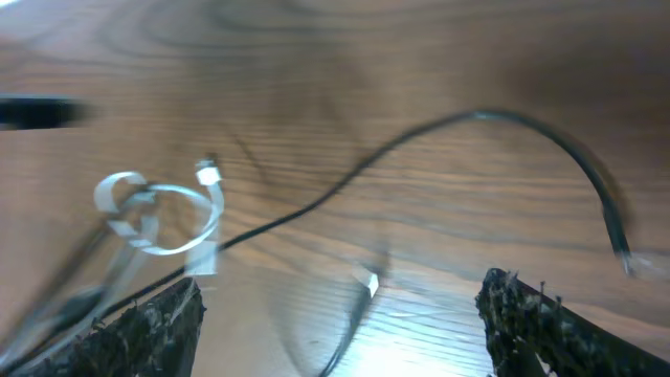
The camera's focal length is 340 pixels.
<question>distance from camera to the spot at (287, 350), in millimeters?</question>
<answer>277 mm, roughly.</answer>
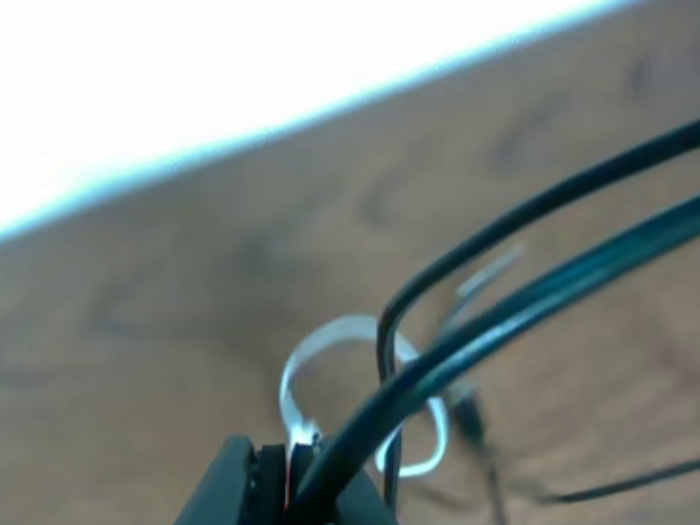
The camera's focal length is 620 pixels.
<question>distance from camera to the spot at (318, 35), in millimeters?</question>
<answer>429 mm, roughly.</answer>
